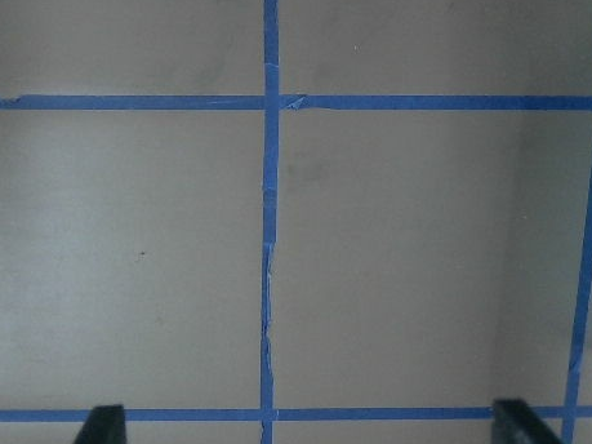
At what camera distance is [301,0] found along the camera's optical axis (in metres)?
0.403

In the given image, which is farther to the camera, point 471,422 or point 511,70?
point 471,422

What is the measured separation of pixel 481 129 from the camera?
43.3 centimetres

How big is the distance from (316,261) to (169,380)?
14.5 centimetres

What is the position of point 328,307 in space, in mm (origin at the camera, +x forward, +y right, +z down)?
(455, 24, 64)

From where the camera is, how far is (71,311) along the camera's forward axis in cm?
44.1

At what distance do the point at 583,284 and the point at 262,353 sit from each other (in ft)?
0.811

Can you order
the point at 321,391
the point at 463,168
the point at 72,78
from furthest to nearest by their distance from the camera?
the point at 321,391 → the point at 463,168 → the point at 72,78

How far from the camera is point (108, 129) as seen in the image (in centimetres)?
41.3

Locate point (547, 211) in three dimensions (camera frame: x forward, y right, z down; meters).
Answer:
(0.451, 0.184, -0.008)

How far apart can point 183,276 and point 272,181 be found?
9.7cm

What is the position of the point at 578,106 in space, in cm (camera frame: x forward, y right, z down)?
(43.4, 20.0, -8.2)

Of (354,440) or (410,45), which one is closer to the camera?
(410,45)

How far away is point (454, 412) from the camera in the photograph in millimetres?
483

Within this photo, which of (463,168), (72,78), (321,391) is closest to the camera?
(72,78)

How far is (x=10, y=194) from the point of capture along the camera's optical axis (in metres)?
0.418

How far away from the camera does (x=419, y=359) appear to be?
0.470m

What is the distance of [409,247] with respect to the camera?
44.9cm

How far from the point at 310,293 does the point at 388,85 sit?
16.1 cm

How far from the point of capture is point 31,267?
1.416 feet

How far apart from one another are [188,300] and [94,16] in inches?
8.34

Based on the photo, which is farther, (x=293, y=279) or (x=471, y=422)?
(x=471, y=422)

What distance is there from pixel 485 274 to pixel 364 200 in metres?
0.108
